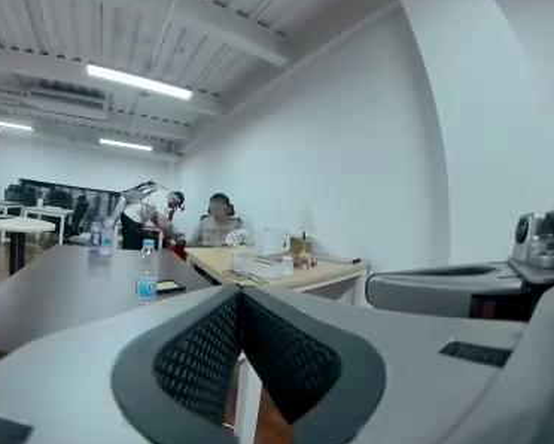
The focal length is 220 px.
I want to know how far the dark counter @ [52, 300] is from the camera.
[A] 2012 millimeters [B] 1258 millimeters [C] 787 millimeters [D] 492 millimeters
D
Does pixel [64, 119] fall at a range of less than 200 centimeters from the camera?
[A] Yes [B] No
B
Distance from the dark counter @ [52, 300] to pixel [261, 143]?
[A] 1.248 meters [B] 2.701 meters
B
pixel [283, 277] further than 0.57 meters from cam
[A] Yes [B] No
A
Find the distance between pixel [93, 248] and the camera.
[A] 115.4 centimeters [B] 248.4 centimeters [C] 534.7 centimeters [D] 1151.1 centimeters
A
